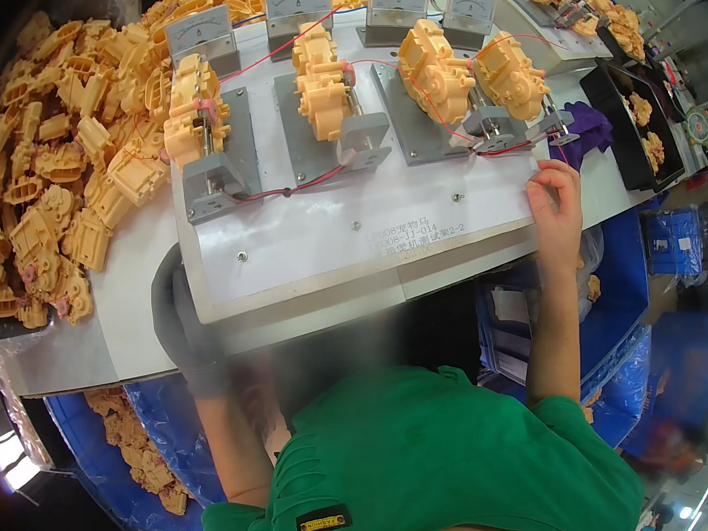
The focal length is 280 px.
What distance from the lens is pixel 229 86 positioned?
0.708 feet

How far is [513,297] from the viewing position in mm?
498

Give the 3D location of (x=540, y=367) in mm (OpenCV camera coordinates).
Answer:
(247, 139, 292)

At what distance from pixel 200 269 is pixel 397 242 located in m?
0.170

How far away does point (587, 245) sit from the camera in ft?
2.037

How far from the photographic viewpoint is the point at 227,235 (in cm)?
21.5

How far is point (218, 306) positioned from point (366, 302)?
0.160 meters

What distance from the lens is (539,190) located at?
9.00 inches

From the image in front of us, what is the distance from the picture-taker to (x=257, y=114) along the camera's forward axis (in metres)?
0.221

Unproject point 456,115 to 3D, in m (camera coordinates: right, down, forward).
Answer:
(0.078, -0.117, 0.183)

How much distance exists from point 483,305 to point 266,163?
23.45 inches

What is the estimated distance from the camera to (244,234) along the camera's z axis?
0.217m

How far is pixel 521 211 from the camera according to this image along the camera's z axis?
250mm

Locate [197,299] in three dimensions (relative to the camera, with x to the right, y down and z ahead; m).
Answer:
(-0.133, 0.029, 0.209)

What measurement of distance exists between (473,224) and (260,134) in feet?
0.700

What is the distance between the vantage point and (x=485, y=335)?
2.095 feet
